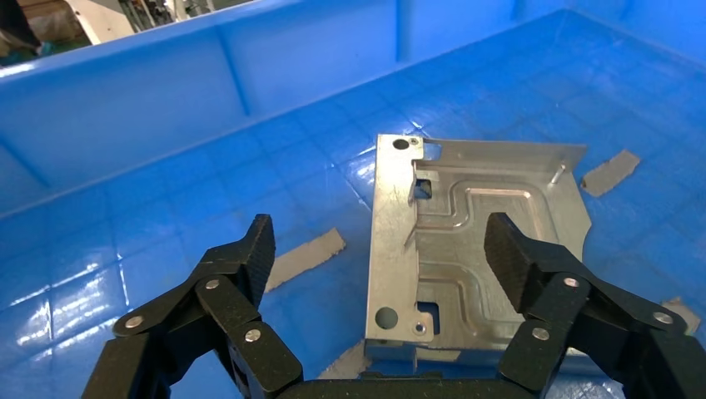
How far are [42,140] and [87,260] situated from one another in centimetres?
9.2

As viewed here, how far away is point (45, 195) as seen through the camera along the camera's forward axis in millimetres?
288

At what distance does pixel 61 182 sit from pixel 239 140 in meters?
0.142

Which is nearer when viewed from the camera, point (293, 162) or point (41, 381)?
point (41, 381)

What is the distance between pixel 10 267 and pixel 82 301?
0.232 ft

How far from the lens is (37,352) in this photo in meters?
0.220

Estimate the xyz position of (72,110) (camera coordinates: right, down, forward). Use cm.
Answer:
(-19.7, -6.5, 25.2)

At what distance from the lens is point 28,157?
0.857ft

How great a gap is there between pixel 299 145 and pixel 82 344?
0.685 feet

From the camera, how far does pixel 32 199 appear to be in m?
0.285

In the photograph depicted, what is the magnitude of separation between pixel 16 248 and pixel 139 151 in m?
0.111

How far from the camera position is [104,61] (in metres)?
0.238

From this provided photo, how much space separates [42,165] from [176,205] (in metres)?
0.099

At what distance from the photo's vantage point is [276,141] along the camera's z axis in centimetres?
32.7

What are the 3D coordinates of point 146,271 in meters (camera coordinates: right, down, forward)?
(-0.145, 0.047, 0.251)

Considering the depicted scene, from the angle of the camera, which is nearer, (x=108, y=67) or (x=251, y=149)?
(x=108, y=67)

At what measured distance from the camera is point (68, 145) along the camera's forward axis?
0.268 meters

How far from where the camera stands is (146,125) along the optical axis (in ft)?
0.937

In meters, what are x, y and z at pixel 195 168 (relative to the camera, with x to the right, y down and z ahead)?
(-0.136, -0.031, 0.310)

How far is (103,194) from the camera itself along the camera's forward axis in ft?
0.970

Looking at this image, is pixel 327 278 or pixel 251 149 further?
pixel 251 149
